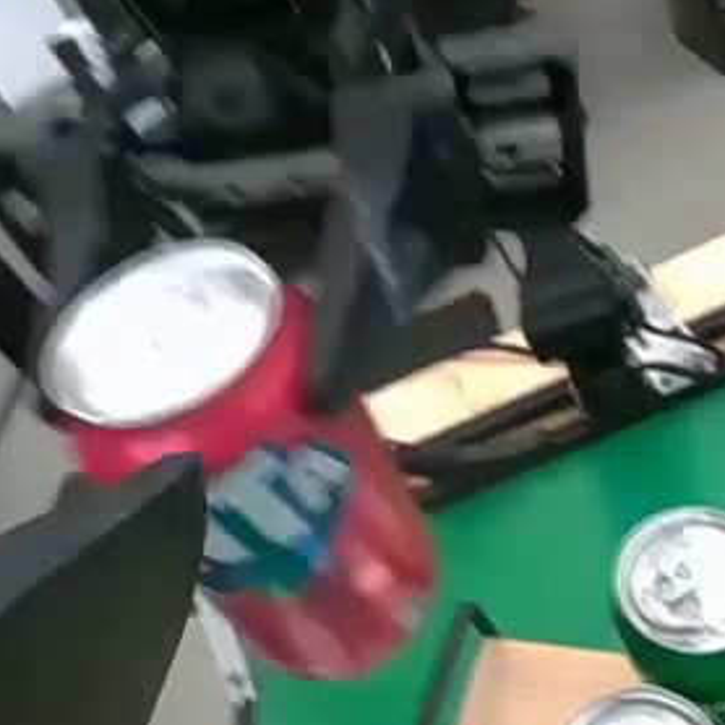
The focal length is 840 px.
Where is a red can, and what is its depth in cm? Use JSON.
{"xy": [178, 345], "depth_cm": 18.6}
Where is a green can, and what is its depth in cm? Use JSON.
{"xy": [710, 624], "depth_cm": 27.2}
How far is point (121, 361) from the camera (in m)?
0.19
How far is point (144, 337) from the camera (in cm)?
19.1
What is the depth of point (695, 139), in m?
2.54
